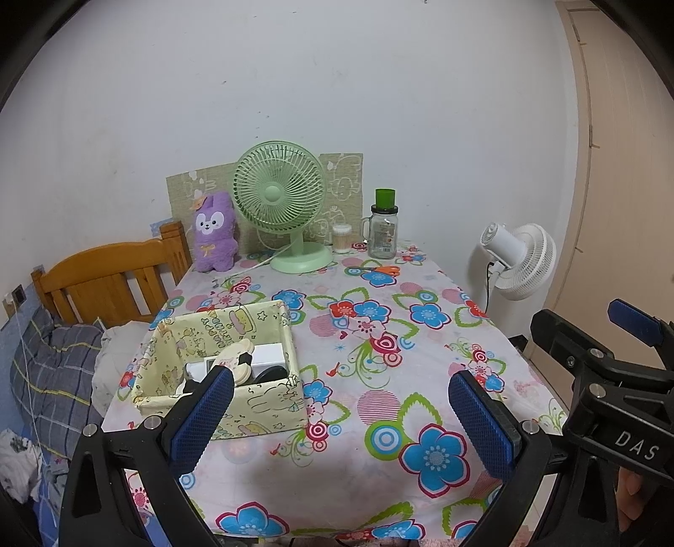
1. Where along the depth axis is the surface at column 182, row 223, counting from the camera? Reply in plain English.
Roughly 67.2 centimeters from the viewpoint.
2. So how far away from us is the surface at column 411, row 393 in this picture? Reply in plain English.
The camera is 32.7 centimeters from the surface at column 411, row 393.
3. Nearer to camera: the surface at column 173, row 255, or the surface at column 336, row 353? Reply in plain English.
The surface at column 336, row 353, it seems.
4. Is the surface at column 377, row 163 further away from the camera than the surface at column 177, row 330? Reply YES or NO.
YES
5. Camera-to-surface at column 186, row 102 range? Reply in plain English.
Maybe 48.4 centimeters.
6. How far from the surface at column 182, row 223 is the surface at column 411, row 393? Reply in plain English.
I'd say 76.3 centimeters.
